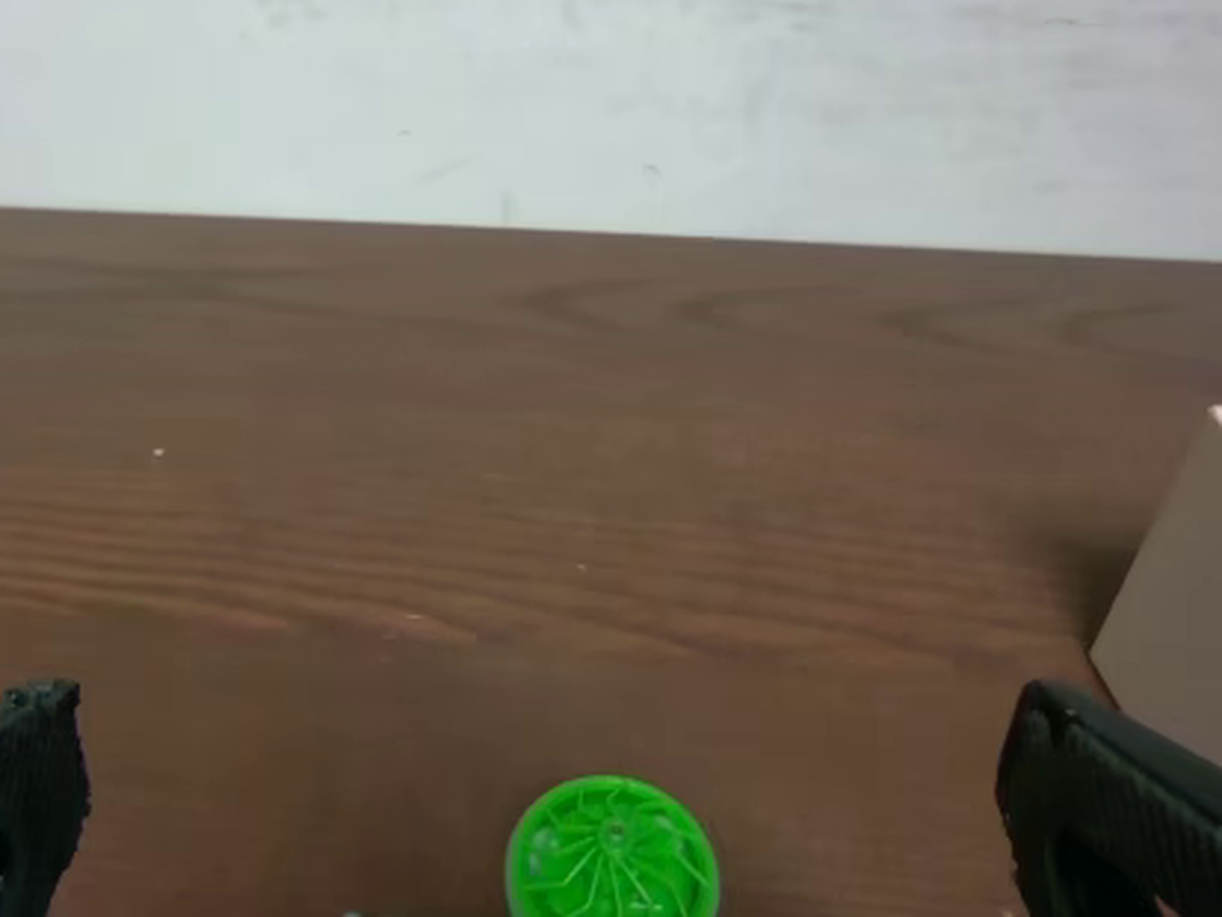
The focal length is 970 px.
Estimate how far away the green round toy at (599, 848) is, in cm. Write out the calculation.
Actual span ~ 4.9 cm
Endpoints: (510, 848), (708, 848)
Span in pixels = 708 - 510 = 198 px
Distance from the camera = focal length * actual span / span in pixels = 970 * 4.9 / 198 = 24.0 cm
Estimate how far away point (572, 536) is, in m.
0.37
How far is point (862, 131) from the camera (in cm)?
55.8
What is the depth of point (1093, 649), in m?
0.32
